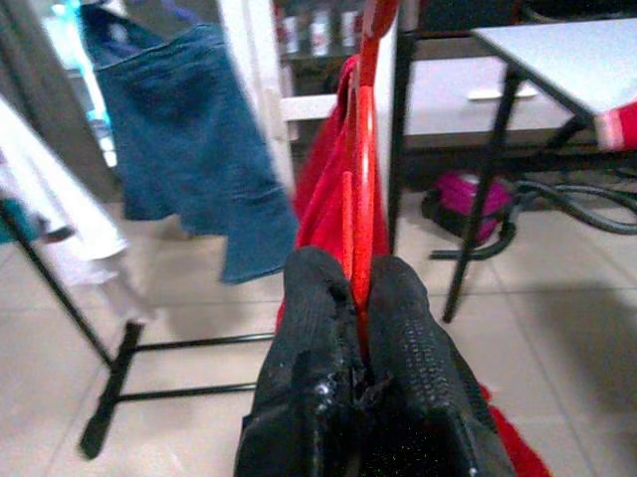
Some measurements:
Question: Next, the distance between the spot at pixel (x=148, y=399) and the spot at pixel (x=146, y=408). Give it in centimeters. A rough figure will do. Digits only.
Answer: 2

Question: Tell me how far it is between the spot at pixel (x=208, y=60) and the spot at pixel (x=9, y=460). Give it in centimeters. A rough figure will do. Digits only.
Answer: 93

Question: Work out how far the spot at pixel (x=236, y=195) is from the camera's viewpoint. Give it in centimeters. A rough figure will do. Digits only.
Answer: 52

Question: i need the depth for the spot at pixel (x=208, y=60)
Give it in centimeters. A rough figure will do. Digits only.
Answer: 45

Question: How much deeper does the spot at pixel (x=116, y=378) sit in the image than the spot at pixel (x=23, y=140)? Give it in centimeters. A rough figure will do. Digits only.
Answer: 43

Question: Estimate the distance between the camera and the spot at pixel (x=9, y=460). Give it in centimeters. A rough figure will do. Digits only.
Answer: 84

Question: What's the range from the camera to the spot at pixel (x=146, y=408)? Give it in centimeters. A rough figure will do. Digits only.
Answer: 89

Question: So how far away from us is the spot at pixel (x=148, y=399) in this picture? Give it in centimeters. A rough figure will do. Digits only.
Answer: 91

